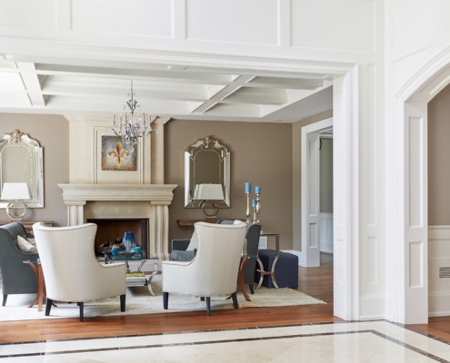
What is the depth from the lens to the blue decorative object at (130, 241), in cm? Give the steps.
Opposite edges: (127, 231), (130, 251)
Real size parallel to the image plane ≈ 26.1 cm
Size in the image = √((130 − 127)² + (251 − 231)²) = 20 px
Focal length ≈ 580 px
Depth = focal length × real size / size in the image = 580 × 26.1 / 20 = 756.9 cm
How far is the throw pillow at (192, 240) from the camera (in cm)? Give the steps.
Opposite edges: (196, 229), (187, 251)
Real size parallel to the image plane ≈ 30.7 cm
Size in the image = √((196 − 187)² + (251 − 229)²) = 24 px
Depth = focal length × real size / size in the image = 580 × 30.7 / 24 = 741.9 cm
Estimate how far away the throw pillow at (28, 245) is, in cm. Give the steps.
Opposite edges: (17, 235), (37, 253)
Real size parallel to the image plane ≈ 29.6 cm
Size in the image = √((37 − 17)² + (253 − 235)²) = 27 px
Depth = focal length × real size / size in the image = 580 × 29.6 / 27 = 635.9 cm
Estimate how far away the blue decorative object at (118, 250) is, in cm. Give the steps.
Opposite edges: (110, 250), (124, 250)
Real size parallel to the image plane ≈ 18.0 cm
Size in the image = 124 − 110 = 14 px
Depth = focal length × real size / size in the image = 580 × 18.0 / 14 = 745.7 cm
